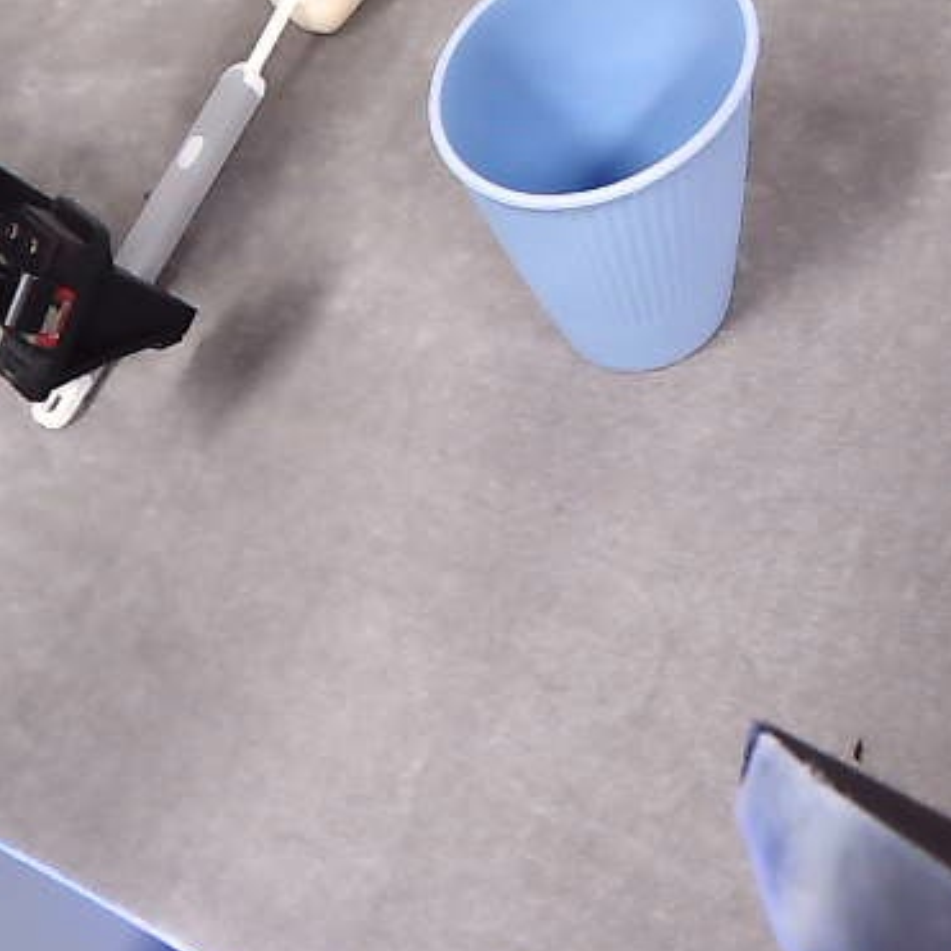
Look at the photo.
- Report the distance the blue ribbed cup lies ahead of the fingertips along the gripper's heading. Use centimeters. A rough figure will do. Format: JSON
- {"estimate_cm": 25}
- Sideways distance, fingertips to the blue ribbed cup in centimeters? A rough figure will do. Format: JSON Count right as positive.
- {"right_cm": 7}
- In the eye-in-hand camera, how far vertically is the blue ribbed cup from the gripper's approach line in centimeters? A rough figure will do. Format: JSON Use signs: + is down.
- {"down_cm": -7}
